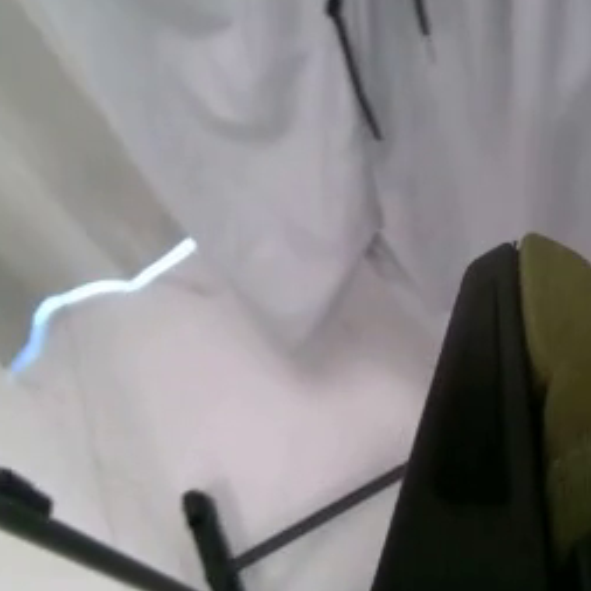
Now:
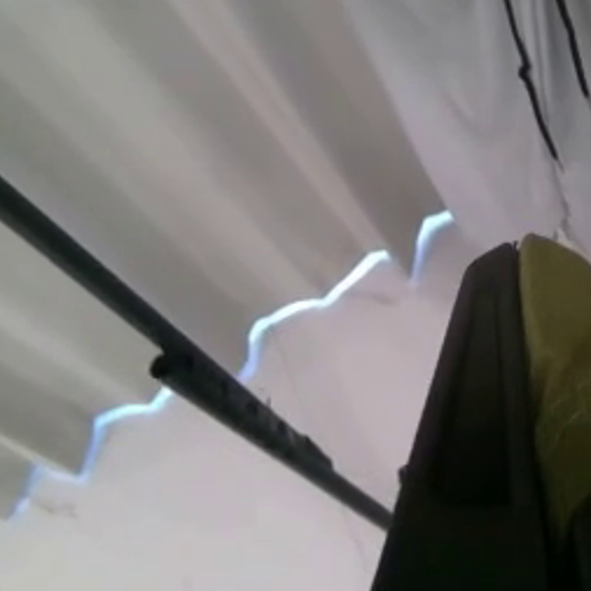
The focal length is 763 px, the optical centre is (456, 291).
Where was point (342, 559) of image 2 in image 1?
out of view
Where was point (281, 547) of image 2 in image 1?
[29, 575]
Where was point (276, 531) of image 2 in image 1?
[27, 555]
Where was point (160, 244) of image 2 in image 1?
out of view
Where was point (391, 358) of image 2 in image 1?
[198, 359]
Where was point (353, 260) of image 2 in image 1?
[171, 241]
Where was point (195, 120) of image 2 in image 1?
out of view
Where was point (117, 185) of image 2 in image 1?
out of view
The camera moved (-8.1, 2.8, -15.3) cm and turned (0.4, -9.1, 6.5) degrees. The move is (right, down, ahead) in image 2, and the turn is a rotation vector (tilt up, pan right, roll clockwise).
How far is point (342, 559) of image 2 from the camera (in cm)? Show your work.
In image 1: out of view, so can't triangulate
Depth ≈ 125.5 cm
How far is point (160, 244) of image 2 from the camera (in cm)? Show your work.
In image 1: out of view, so can't triangulate
Depth ≈ 131.2 cm
